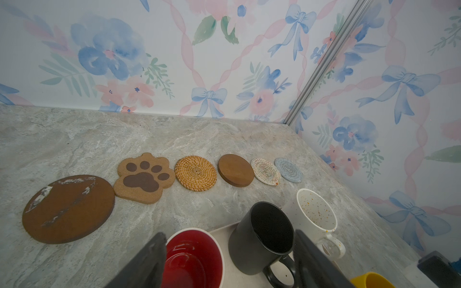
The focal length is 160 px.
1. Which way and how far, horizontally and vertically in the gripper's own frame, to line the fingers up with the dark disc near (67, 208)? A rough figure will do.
25 centimetres left / 10 centimetres down
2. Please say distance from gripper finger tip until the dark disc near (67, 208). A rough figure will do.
around 30 centimetres
